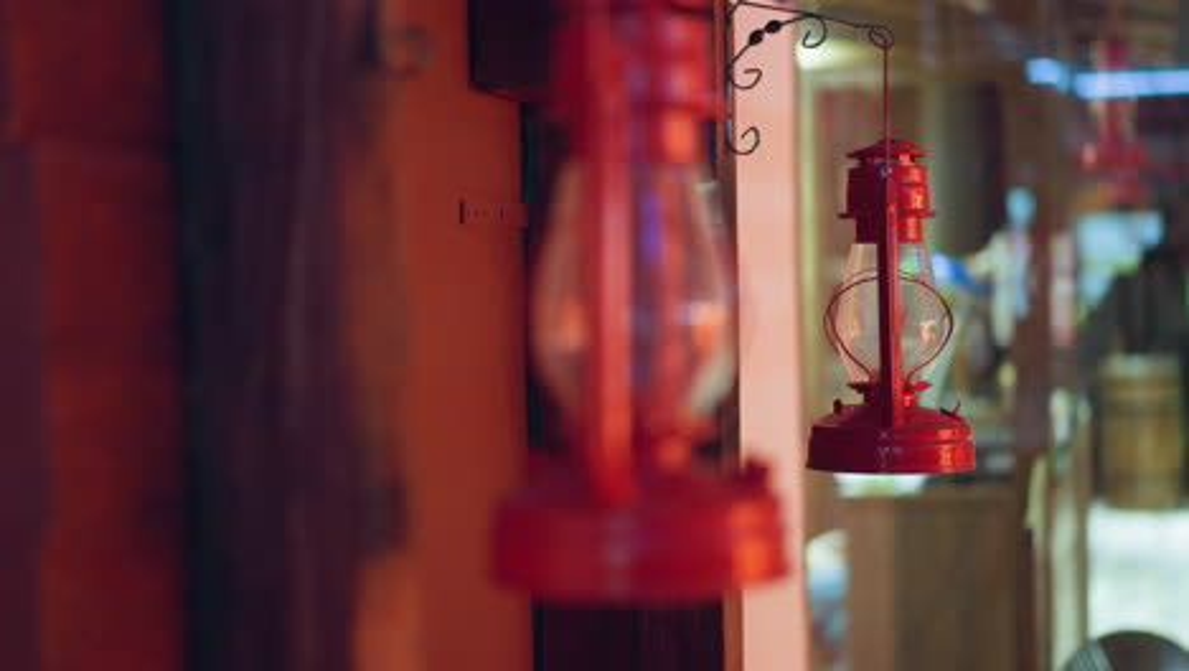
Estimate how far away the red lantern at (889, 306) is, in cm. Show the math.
Edge pixels: (891, 139), (889, 474)
Actual size ≈ 36.4 cm
Apparent size = √((891 - 889)² + (474 - 139)²) = 335 px
Focal length ≈ 1400 px
Depth = focal length · actual size / apparent size = 1400 · 36.4 / 335 = 152.1 cm
